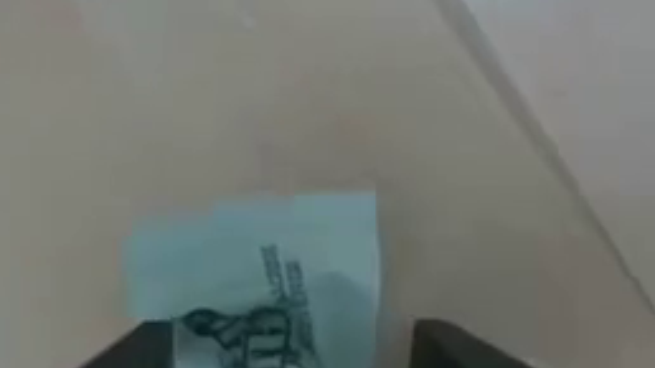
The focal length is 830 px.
Q: How far off is the point at <577, 39> from whoever took this picture? Tell me briefly.
A: The depth is 10.7 cm.
Q: Depth of the point at <514, 181> from the viewer? Tell me briefly.
A: About 10.9 cm.
Q: depth from camera for the point at <394, 176>
Tell me briefly.
A: I'd say 10.9 cm.
